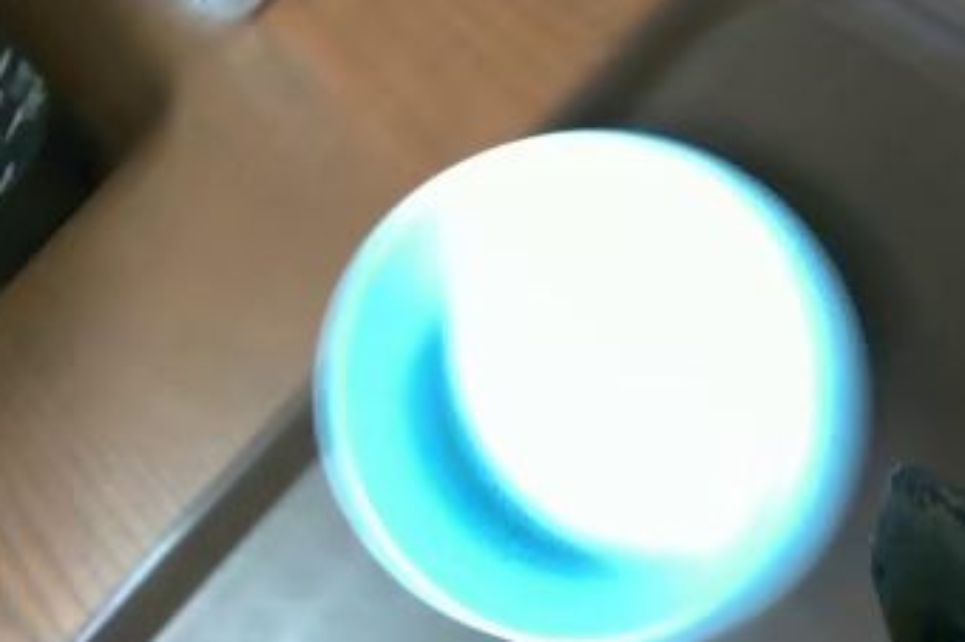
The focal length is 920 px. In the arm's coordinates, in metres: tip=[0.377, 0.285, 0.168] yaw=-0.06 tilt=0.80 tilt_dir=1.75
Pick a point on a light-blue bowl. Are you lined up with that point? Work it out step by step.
Light-blue bowl: pixel (586, 600)
Where the gripper would land if lowered straight down: (576, 547)
Error right in the image ≈ 0.004 m
Error up in the image ≈ -0.012 m
Image right, in the arm's axes = (cos(yaw), sin(yaw)) = (cos(-0.06), sin(-0.06)) = (0.998, -0.060)
Image up, in the arm's axes = (-sin(yaw), cos(yaw)) = (0.060, 0.998)
Move = error right * image right + error up * image up = 0.004 * (0.998, -0.060) + (-0.012) * (0.060, 0.998) = (0.003, -0.012) m
New position = tip + move = (0.377, 0.285) + (0.003, -0.012) = (0.380, 0.273) m
Distance to move = sqrt(0.003^2 + (-0.012)^2) = 0.012 m
Lined up (within 0.02 m)? 0.012 < 0.02, so yes
